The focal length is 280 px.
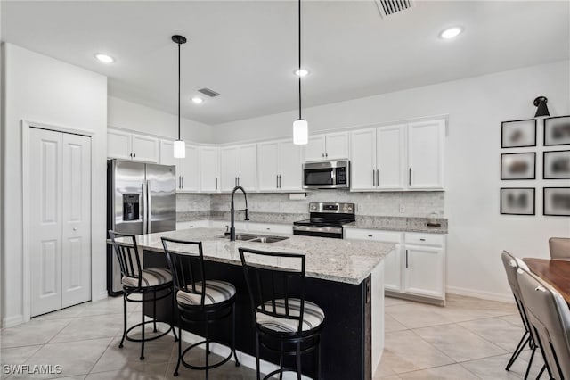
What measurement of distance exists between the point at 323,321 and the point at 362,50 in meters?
2.65

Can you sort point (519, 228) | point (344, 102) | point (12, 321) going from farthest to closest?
point (344, 102), point (519, 228), point (12, 321)

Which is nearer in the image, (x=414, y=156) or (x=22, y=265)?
(x=22, y=265)

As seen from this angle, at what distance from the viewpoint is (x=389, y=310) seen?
329 centimetres

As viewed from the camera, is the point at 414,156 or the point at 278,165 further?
the point at 278,165

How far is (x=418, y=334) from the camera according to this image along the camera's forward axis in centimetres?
272

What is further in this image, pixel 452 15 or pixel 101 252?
pixel 101 252

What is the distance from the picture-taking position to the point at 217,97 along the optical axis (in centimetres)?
444

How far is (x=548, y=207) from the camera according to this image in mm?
3307

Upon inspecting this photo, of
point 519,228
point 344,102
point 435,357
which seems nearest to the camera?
point 435,357

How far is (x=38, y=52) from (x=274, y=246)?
3334 mm

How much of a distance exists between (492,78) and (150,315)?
4904 mm

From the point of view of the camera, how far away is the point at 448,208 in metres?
3.85

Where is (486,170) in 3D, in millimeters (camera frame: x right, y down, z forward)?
(2601, -247, 3639)

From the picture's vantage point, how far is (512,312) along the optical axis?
3205 millimetres

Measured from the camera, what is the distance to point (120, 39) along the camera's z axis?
2.79 meters

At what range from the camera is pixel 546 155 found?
10.9 feet

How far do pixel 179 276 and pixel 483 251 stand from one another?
369cm

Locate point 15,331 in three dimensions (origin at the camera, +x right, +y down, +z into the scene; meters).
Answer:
(-2.62, 1.37, 2.74)

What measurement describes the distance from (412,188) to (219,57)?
2911 millimetres

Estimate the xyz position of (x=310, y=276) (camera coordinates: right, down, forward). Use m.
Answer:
(0.14, 0.47, 1.55)

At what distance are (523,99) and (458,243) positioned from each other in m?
1.95

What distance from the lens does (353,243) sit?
247 centimetres
